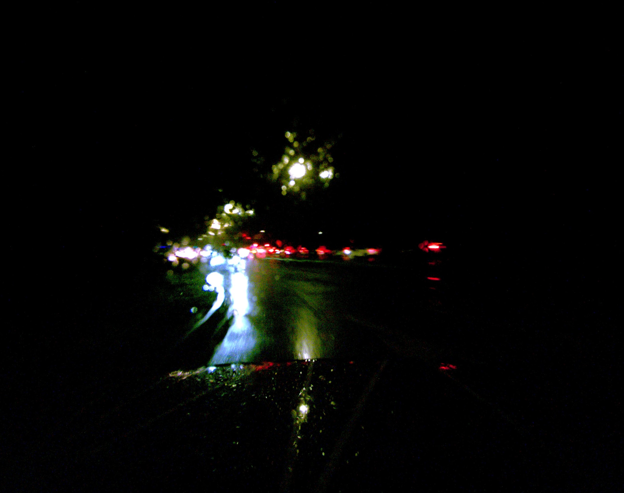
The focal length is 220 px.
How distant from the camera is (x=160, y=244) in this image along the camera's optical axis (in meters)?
19.7

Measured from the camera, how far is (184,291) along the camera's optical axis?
8.03 meters

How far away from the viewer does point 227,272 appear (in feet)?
51.8

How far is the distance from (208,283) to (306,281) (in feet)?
14.4

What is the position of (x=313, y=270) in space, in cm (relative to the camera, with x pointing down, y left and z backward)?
(136, -1, -1404)

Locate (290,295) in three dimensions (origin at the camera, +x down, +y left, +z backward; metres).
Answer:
(1.63, 0.77, -7.65)

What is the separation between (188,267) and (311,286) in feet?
46.7

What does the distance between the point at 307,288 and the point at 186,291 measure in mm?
4477

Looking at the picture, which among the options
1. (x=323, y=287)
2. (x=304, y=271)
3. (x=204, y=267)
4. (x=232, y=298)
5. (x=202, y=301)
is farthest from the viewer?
(x=204, y=267)

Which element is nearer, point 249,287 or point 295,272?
point 249,287

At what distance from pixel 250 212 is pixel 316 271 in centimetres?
3599

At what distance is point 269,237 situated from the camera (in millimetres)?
79646

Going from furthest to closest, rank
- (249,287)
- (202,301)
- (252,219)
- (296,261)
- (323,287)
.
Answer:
(252,219) → (296,261) → (249,287) → (323,287) → (202,301)

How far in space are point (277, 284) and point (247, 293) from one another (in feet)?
5.86

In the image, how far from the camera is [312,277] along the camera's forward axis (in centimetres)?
1106

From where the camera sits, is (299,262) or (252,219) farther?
(252,219)

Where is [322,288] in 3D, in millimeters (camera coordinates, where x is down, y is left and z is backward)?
(1495, -349, -8323)

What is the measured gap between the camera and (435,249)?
18.0 meters

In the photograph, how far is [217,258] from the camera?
16302 mm

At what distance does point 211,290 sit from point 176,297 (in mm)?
1210

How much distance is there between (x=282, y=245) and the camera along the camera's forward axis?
78300 millimetres

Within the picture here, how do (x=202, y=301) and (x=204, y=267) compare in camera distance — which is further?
(x=204, y=267)

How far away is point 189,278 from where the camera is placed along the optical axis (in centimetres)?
1236
